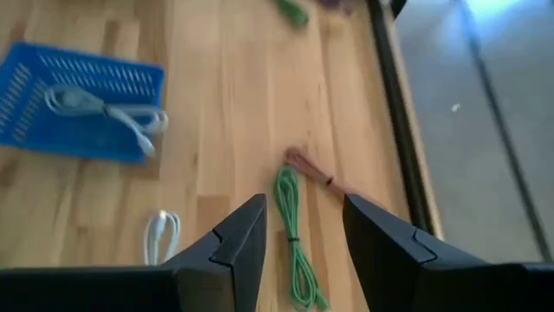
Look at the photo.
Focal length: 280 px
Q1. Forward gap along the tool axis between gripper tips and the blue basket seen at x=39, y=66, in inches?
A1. About 9.1 inches.

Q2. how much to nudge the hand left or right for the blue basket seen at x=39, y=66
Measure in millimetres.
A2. That's 284 millimetres to the left.

